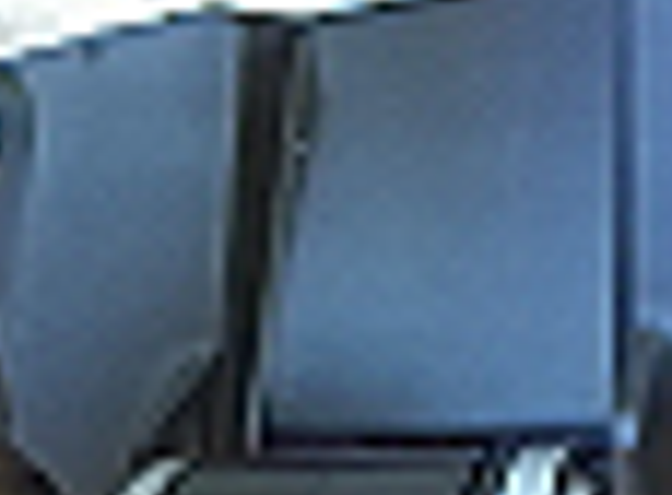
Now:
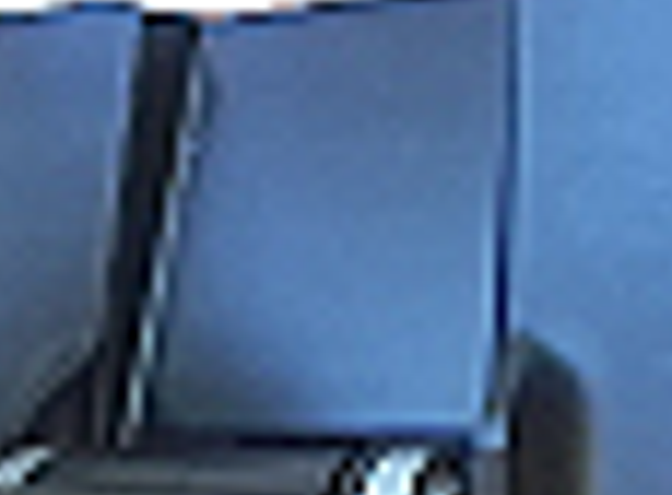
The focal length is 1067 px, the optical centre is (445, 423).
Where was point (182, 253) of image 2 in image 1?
[292, 256]
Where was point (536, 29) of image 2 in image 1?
[650, 8]
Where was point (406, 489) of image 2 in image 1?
[546, 489]
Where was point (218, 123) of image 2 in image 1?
[323, 123]
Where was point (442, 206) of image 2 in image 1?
[556, 198]
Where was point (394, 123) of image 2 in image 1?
[502, 116]
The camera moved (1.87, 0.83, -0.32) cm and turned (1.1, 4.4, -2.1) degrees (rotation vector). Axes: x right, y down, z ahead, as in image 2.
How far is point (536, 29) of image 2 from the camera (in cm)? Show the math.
Same point in image 1: (650, 8)
Lens distortion: small
Without the rotation = (650, 8) rotated by (-1.1, -4.4, 2.1) degrees = (579, 42)
Shift in x = 579 − 536 = 43 px
Pixels from centre = 579 − 445 = 134 px
Depth = (focal length × move right − pixels from centre × move ahead) / shift = (1067 × 1.87 − 134 × (-0.32)) / 43 = (1995.29 − (-42.88)) / 43 = 2038.17 / 43 = 47.4 cm
